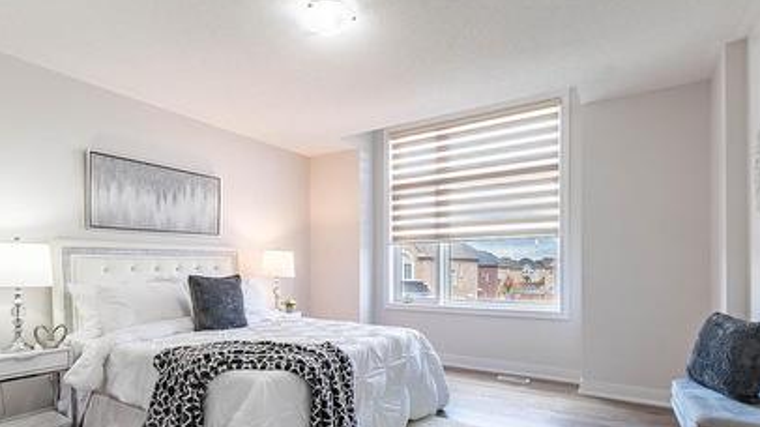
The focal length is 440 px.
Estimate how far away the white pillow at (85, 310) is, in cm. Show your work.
Opposite edges: (80, 282), (90, 338)
Real size ≈ 39.3 cm
Size in pixels = sqrt((90 - 80)^2 + (338 - 282)^2) = 57 px
Distance = focal length * real size / size in pixels = 440 * 39.3 / 57 = 303.4 cm
